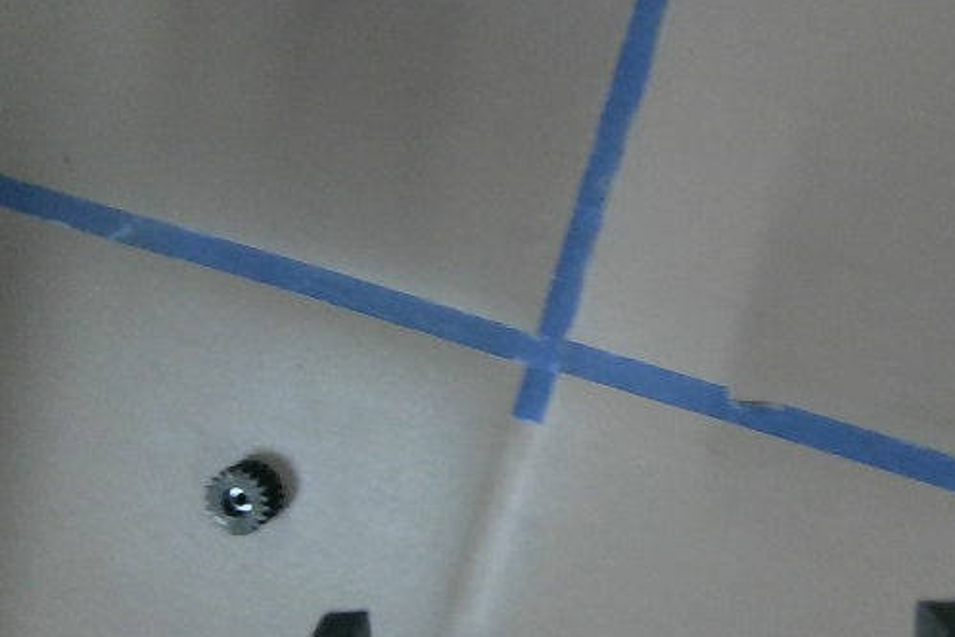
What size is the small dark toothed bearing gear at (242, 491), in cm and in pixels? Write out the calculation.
Real size ≈ 2.0 cm
Edge pixels: (230, 469), (260, 524)
Size in the image = √((260 - 230)² + (524 - 469)²) = 63 px
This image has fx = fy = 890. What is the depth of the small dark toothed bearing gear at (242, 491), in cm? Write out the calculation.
Distance from the camera = focal length · real size / size in the image = 890 · 2.0 / 63 = 28.3 cm
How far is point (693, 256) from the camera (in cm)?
25.9
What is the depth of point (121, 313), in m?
0.284
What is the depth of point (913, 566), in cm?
26.1
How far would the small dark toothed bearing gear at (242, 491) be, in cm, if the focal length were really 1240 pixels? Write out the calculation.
Distance from the camera = focal length · real size / size in the image = 1240 · 2.0 / 63 = 39.4 cm
